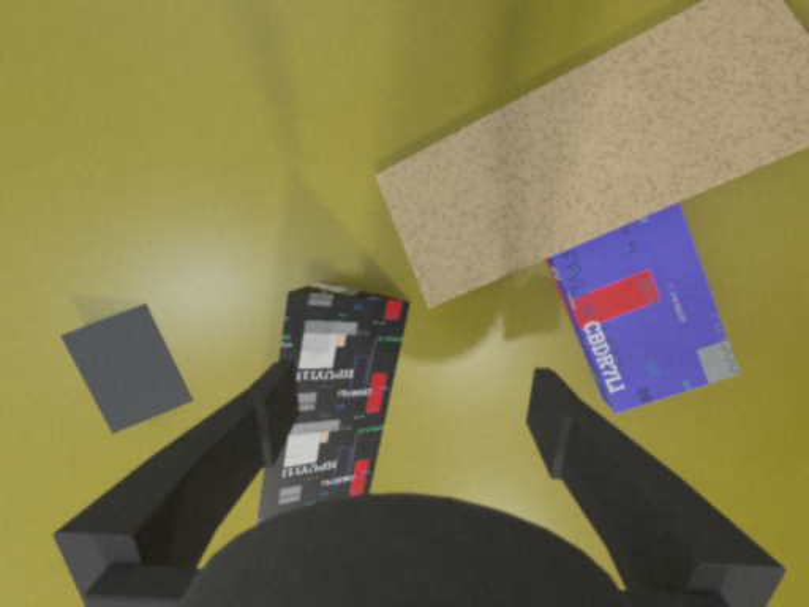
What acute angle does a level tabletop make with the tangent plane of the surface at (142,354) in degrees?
approximately 18°
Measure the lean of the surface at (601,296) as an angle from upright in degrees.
approximately 90°
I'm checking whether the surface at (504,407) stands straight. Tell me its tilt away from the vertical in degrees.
approximately 90°
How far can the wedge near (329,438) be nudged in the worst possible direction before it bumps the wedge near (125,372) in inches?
approximately 2.8 inches
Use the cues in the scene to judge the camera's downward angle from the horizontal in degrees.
approximately 76°
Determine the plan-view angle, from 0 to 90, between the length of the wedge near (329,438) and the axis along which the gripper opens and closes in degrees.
approximately 80°
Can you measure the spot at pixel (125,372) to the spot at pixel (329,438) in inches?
approximately 5.5 inches
